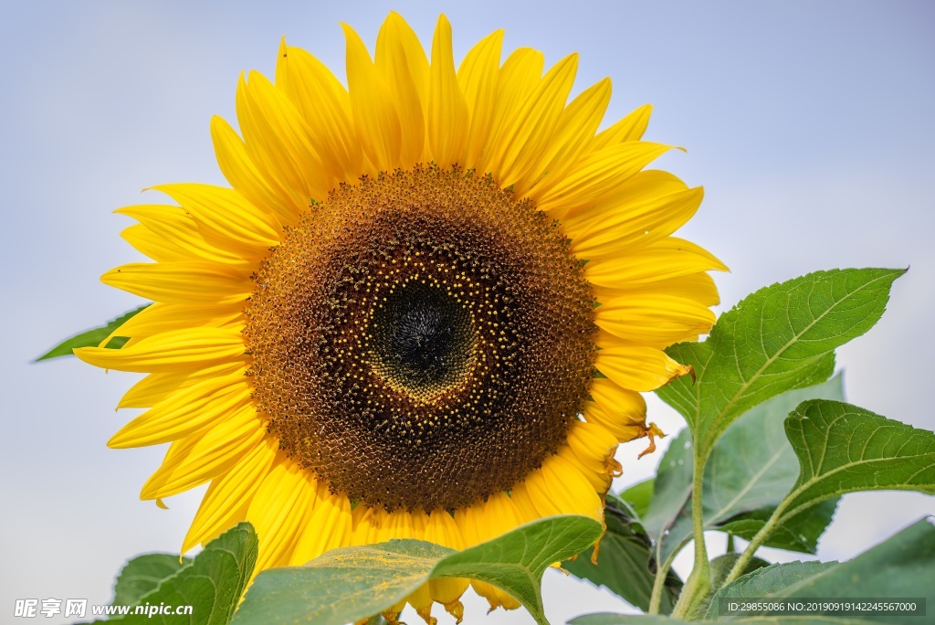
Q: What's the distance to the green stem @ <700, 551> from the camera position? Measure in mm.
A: It's 460 mm away.
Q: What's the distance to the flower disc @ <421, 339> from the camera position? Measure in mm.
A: It's 466 mm away.
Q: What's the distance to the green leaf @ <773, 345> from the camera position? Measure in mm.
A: It's 448 mm away.
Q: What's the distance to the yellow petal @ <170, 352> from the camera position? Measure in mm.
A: It's 456 mm away.
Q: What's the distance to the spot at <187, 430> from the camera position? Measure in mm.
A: It's 461 mm away.
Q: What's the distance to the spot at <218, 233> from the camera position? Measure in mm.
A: It's 456 mm away.
